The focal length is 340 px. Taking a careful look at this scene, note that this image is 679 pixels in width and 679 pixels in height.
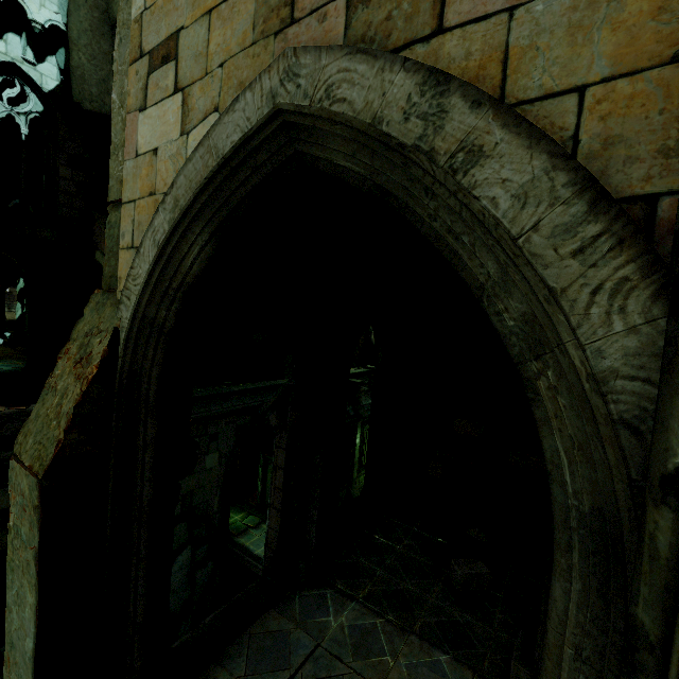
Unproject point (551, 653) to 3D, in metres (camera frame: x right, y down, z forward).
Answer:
(0.83, 1.23, 1.33)

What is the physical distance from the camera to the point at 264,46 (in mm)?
2049

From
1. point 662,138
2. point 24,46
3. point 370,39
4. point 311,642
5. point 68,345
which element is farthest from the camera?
point 24,46

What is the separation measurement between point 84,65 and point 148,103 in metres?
15.6

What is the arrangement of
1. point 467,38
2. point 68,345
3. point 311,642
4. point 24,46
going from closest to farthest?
point 467,38 < point 68,345 < point 311,642 < point 24,46

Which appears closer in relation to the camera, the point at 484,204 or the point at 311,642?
the point at 484,204

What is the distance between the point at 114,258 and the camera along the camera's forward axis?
3.25 metres

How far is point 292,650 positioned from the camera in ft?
14.6

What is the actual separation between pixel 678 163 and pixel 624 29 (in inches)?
19.7

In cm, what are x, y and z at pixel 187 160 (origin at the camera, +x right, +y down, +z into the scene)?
(-107, -125, 238)

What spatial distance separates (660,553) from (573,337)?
602 millimetres

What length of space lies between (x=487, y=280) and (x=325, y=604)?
590cm

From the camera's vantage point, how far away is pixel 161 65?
105 inches

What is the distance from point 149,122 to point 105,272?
146 centimetres

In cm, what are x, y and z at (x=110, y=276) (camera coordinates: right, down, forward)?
(-221, -61, 329)

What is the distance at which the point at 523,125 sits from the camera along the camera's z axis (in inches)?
48.4

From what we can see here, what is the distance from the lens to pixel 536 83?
126 cm

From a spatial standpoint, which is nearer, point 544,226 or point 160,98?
point 544,226

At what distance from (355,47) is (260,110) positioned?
25.2 inches

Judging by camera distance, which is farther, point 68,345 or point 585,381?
point 68,345

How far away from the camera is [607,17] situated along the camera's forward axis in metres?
1.15

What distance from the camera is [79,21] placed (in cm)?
1267

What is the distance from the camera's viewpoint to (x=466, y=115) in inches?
52.7
